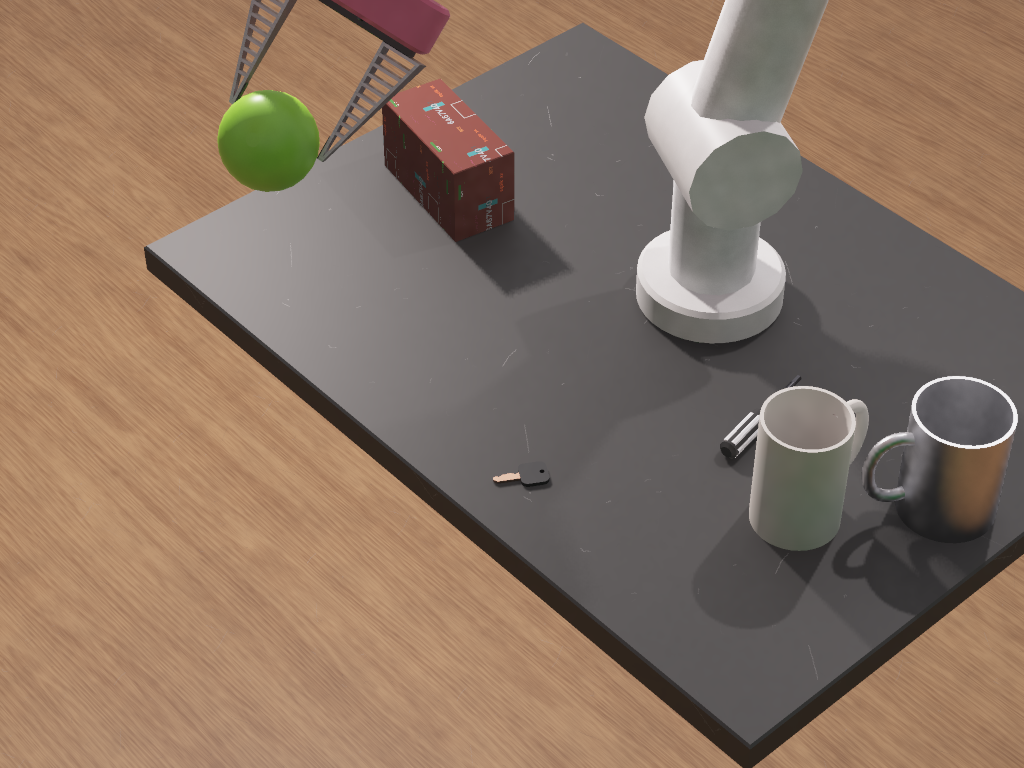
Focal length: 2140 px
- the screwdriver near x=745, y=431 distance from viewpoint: 173 cm
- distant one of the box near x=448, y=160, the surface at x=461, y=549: the surface at x=461, y=549
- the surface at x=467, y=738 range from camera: 265 cm
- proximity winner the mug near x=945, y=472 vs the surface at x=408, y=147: the mug near x=945, y=472
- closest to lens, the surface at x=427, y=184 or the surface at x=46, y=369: the surface at x=427, y=184
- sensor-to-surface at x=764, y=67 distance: 167 cm
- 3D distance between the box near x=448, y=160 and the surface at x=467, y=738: 100 cm
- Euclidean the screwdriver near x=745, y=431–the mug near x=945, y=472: 18 cm
